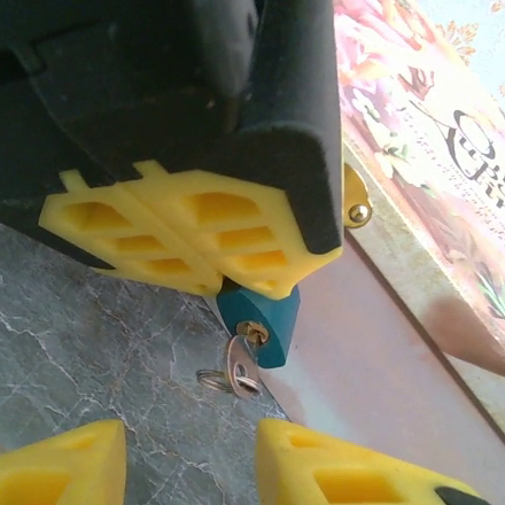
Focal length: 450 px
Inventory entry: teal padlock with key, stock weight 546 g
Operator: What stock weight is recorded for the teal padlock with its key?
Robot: The recorded stock weight is 546 g.
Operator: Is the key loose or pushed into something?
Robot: The key is pushed into the keyhole of the padlock.
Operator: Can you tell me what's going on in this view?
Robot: Black and yellow gripper parts hover over a teal padlock with a key in it and a metal ring attached. The padlock is near a grey marble-patterned surface and a pale pinkish one. On the right is a flower-decorated, box-like item with a brass-coloured metal fitting on its edge.
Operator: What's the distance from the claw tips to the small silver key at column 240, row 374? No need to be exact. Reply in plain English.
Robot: The distance from the fingertips to the small silver key at column 240, row 374 is 0.02 meters.
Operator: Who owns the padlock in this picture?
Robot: The photo can't tell.
